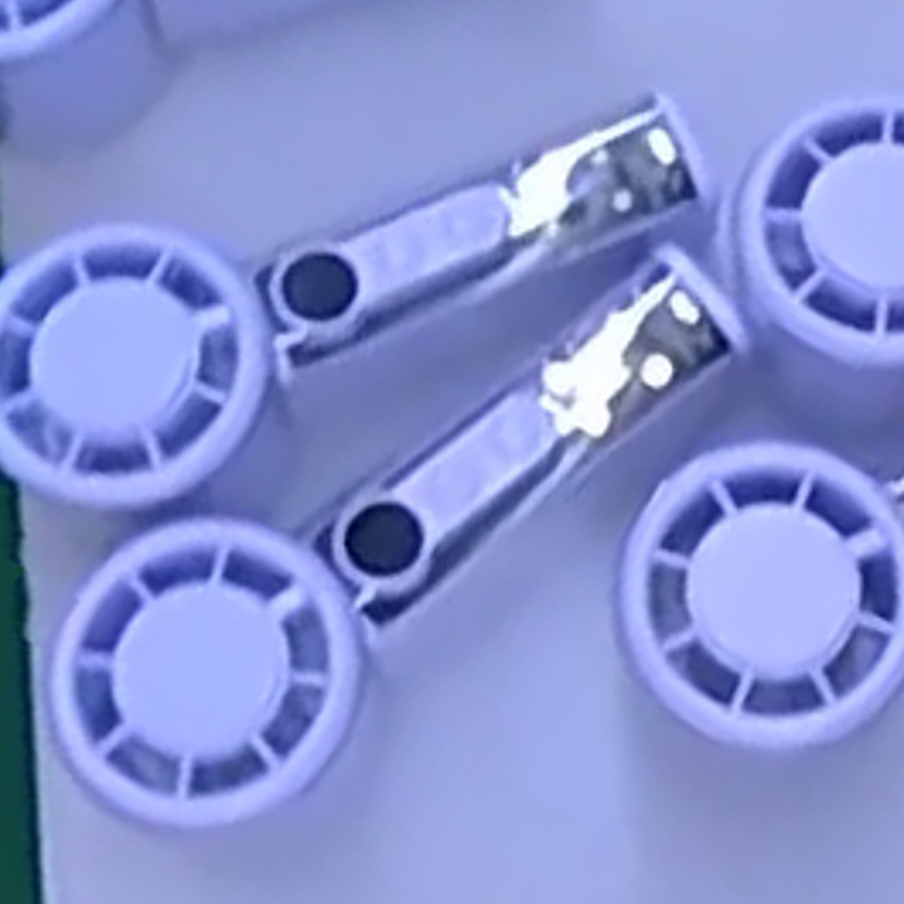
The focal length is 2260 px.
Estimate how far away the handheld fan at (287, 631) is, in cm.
44.7
